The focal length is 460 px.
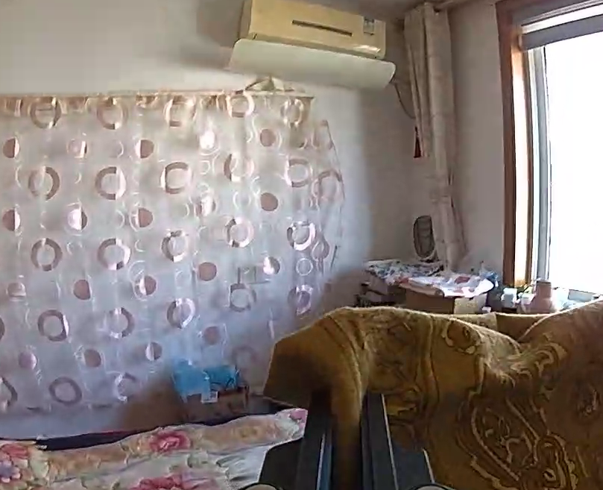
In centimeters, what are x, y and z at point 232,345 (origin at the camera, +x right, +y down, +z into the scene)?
(-34.7, 49.6, 225.1)

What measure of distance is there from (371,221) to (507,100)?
3.330 ft

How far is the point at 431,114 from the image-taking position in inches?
91.68

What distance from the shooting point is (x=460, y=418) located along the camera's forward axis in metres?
0.127

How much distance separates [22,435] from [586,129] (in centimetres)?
299.0

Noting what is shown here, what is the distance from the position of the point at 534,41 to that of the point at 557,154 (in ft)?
1.980

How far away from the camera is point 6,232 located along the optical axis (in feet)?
5.756

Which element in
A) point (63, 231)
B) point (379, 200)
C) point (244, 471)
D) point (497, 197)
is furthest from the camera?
point (379, 200)

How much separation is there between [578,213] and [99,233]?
7.168 feet

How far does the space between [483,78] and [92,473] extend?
245.2cm

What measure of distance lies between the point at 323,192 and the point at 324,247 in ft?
0.950

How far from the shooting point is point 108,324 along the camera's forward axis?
77.81 inches

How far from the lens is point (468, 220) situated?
2342mm

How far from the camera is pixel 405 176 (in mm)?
2667

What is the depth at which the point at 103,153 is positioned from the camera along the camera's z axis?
1.960 meters

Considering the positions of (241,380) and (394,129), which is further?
(394,129)

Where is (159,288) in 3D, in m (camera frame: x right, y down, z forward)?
(-0.668, 0.191, 2.093)

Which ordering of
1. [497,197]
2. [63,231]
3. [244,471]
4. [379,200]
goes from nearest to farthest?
1. [244,471]
2. [63,231]
3. [497,197]
4. [379,200]

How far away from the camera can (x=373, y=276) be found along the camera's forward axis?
2.396 meters

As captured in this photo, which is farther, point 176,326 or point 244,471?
point 176,326

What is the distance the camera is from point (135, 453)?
4.264 feet

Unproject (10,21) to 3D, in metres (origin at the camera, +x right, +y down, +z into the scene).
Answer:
(-1.440, -1.128, 1.733)
